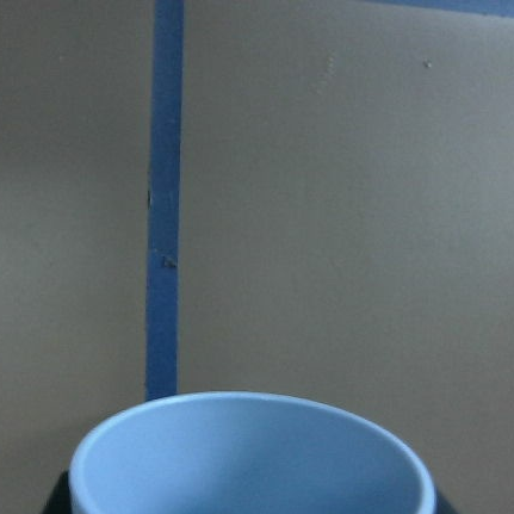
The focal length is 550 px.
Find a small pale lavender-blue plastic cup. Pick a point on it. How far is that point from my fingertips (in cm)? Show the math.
Where the fingertips would meet: pixel (236, 487), depth ≈ 16.0 cm
Small pale lavender-blue plastic cup: pixel (215, 482), depth ≈ 14.6 cm
Forward = object depth − fingertip depth = 14.6 − 16.0 = -1.4 cm
Right of the fingertips ≈ -0.7 cm
Down from the fingertips ≈ -0.7 cm
Straight-line distance = √(forward² + right² + down²) = √((-1.4)² + (-0.7)² + (-0.7)²) = 1.7 cm
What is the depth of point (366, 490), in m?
0.137
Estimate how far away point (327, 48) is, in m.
0.192
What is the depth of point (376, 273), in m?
0.188
